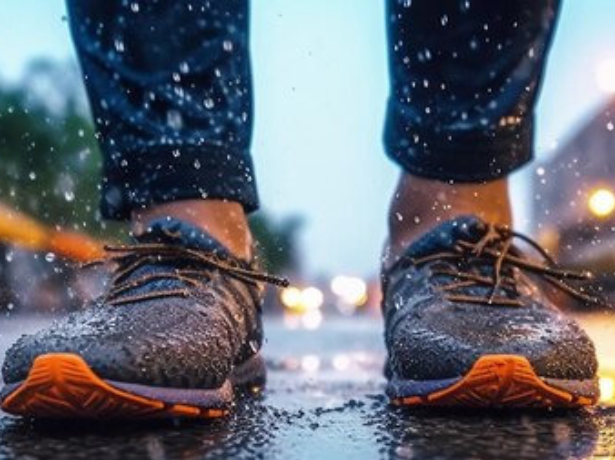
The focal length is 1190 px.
Quick check: how far is the shoe lace near (173, 271) from the shoe tongue near (182, 237), in metres? Leave out the unit. -> 0.034
Estimate the true distance between the rolled trouser cuff near (177, 179) and the sneaker near (148, 339). In metres, please. Leave out the unit. -> 0.164
What's the distance to the rolled trouser cuff near (177, 179) from the camera position, in metres? Leave out the unit. -> 0.800
Give me the range from the camera to the shoe lace near (173, 271). In metres, please. Leave out the unit. -> 0.751
What depth would a depth sensor at the camera report for the sneaker near (148, 339), in metres? Leave out the unit. -> 0.675
depth from camera for the point at (184, 57)
In metres, please. Leave out the unit. -> 0.801
How far is it from the point at (184, 57) over to the point at (486, 4), in metres? Leave out the unit. -> 0.211
distance the point at (503, 155) and the point at (452, 8)
In metres, please. Leave out the unit. -> 0.108
